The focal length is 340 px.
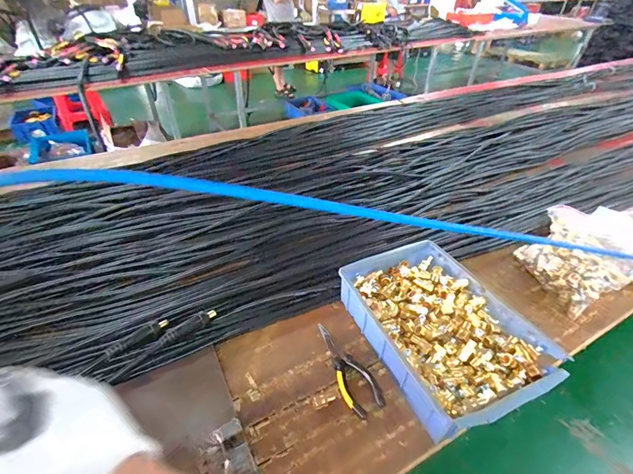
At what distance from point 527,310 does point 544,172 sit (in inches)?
23.48

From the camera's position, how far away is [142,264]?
686mm

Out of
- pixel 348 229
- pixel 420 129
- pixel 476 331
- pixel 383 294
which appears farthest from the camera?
pixel 420 129

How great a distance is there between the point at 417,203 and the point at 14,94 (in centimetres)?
151.6

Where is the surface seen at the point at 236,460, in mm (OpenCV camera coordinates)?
(-98, 273, 412)

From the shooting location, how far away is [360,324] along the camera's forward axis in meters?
0.571

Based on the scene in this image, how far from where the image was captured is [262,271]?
67.8 centimetres

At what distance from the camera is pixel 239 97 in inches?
83.01

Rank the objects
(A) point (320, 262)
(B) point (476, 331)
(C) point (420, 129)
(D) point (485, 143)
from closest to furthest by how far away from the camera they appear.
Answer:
(B) point (476, 331)
(A) point (320, 262)
(D) point (485, 143)
(C) point (420, 129)

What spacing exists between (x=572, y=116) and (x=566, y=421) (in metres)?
1.151

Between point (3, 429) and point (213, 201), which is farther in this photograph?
point (213, 201)

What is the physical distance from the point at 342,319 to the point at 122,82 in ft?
5.206

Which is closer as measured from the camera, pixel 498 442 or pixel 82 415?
pixel 82 415

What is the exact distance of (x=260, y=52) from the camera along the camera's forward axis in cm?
206.0

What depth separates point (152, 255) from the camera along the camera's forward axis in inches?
27.64

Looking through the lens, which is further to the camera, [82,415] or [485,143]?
[485,143]

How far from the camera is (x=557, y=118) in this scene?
1337 millimetres

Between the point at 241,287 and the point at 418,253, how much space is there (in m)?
0.339

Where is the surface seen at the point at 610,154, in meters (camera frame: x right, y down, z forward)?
(0.934, -0.262, 1.076)

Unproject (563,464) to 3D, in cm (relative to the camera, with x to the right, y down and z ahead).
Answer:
(78.5, 72.4, 107.4)

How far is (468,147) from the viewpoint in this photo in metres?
1.091

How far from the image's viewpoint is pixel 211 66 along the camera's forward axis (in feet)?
6.184

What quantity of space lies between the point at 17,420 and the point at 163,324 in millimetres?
326
